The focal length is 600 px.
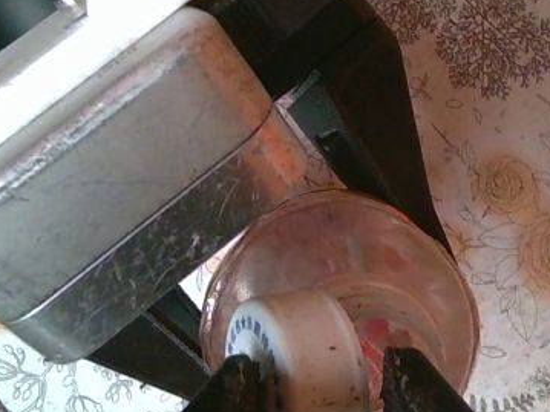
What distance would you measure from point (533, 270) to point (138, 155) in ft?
0.81

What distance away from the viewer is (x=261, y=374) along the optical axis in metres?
0.10

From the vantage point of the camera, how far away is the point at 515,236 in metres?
0.27

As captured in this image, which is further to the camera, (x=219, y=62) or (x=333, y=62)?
(x=333, y=62)

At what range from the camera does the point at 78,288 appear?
0.07 meters

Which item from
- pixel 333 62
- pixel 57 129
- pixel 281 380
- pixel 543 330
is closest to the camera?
pixel 57 129

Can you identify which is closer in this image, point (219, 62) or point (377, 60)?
point (219, 62)

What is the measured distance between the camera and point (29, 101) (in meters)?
0.07

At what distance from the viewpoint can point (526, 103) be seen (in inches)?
10.50

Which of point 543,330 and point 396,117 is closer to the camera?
point 396,117

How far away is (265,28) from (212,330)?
7.9cm

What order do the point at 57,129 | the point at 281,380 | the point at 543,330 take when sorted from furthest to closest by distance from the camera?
1. the point at 543,330
2. the point at 281,380
3. the point at 57,129

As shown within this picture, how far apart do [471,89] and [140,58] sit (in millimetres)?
232

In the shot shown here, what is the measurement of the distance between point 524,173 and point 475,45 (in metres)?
0.06

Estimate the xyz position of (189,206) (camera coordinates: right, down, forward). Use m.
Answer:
(-0.010, 0.000, 0.069)

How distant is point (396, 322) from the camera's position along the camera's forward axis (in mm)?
118

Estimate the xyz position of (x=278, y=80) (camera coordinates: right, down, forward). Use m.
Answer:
(0.001, -0.027, 0.128)

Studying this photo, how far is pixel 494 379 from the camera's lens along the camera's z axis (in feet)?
0.90

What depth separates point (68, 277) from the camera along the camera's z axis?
0.07 meters

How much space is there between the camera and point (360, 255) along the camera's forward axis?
12.9 cm

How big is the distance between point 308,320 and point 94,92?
1.95 inches

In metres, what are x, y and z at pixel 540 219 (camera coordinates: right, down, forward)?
(0.122, 0.006, 0.268)

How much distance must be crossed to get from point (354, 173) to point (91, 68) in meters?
0.09
